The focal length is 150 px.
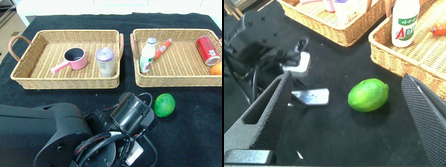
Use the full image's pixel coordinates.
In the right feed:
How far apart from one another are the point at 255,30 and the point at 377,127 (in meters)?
0.271

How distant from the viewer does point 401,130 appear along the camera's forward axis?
0.285m

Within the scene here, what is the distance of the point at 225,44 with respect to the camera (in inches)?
9.05

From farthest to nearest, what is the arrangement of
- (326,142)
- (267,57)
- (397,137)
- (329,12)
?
1. (329,12)
2. (326,142)
3. (397,137)
4. (267,57)

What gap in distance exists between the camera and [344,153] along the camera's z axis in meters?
0.291

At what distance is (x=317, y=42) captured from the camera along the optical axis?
1.624 ft

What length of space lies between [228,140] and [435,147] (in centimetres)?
10.8

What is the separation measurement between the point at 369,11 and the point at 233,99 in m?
0.479

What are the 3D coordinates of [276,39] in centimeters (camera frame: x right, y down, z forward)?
(-9.1, -6.8, 23.3)

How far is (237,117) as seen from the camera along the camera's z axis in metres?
0.415

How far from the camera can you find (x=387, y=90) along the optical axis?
0.299m

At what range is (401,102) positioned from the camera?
1.028ft

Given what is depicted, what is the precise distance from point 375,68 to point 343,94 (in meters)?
0.106

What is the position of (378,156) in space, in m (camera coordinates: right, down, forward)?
(0.079, 0.133, 0.273)

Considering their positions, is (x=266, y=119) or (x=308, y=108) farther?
(x=308, y=108)

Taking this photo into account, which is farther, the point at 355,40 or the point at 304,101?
the point at 355,40

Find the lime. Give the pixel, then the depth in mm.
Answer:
(368, 95), 282 mm

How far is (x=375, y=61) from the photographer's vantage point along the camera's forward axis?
1.255 ft
